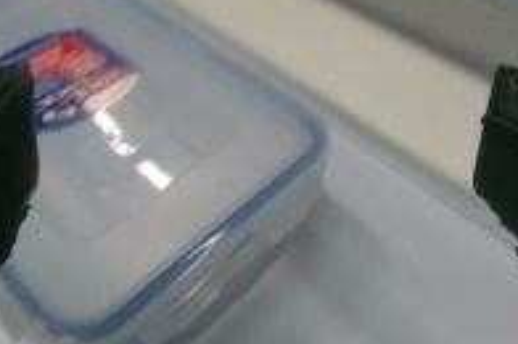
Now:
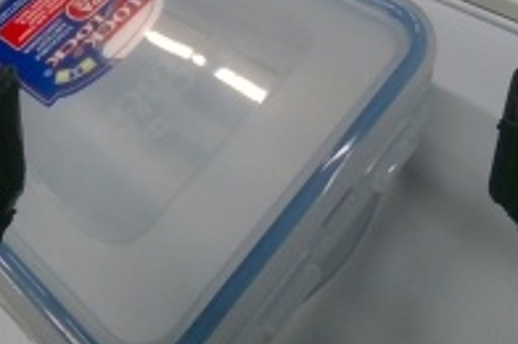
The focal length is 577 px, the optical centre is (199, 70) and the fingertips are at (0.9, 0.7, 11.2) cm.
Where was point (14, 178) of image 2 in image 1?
[29, 174]
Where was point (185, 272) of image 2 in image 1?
[119, 272]
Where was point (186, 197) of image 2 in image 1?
[128, 221]
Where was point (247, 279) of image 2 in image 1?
[167, 281]
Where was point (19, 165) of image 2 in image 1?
[34, 161]
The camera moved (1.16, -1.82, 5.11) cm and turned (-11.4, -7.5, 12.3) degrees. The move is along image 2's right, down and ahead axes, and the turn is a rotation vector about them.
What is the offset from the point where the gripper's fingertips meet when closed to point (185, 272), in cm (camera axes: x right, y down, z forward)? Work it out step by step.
In image 1: (119, 272)
Lens distortion: small
Without the rotation = (119, 272) rotated by (11.4, 7.5, -12.3) degrees = (227, 154)
Disparity in y = 154 - 272 = -118 px
Pixels from centre = 154 - 70 = 84 px
Depth = (focal length · move down - pixels from centre · move ahead) / disparity = (577 · (-1.82) - 84 · 5.11) / (-118) = (-1050.14 - 429.24) / (-118) = -1479.38 / (-118) = 12.5 cm
Right of the camera = (x - centre x) · depth / focal length = (185 - 199) · 12.5 / 577 = -0.3 cm
Down from the camera = (y - centre y) · depth / focal length = (272 - 70) · 12.5 / 577 = 4.4 cm
From the fingertips = (right, down, depth) - fingertips = (-0.3, 4.4, 12.5) - (0.9, 0.7, 11.2) = (-1.2, 3.7, 1.3) cm
Is that point where the fingertips would close? no
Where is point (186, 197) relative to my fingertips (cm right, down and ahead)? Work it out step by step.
In image 1: (128, 221)
Lens distortion: small
Without the rotation = (128, 221) rotated by (11.4, 7.5, -12.3) degrees = (225, 106)
Disparity in y = 106 - 197 = -91 px
Pixels from centre = 106 - 70 = 36 px
Depth = (focal length · move down - pixels from centre · move ahead) / disparity = (577 · (-1.82) - 36 · 5.11) / (-91) = (-1050.14 - 183.96) / (-91) = -1234.1 / (-91) = 13.6 cm
Right of the camera = (x - centre x) · depth / focal length = (186 - 199) · 13.6 / 577 = -0.3 cm
Down from the camera = (y - centre y) · depth / focal length = (197 - 70) · 13.6 / 577 = 3.0 cm
From the fingertips = (right, down, depth) - fingertips = (-0.3, 3.0, 13.6) - (0.9, 0.7, 11.2) = (-1.2, 2.3, 2.4) cm
Is that point where the fingertips would close? no
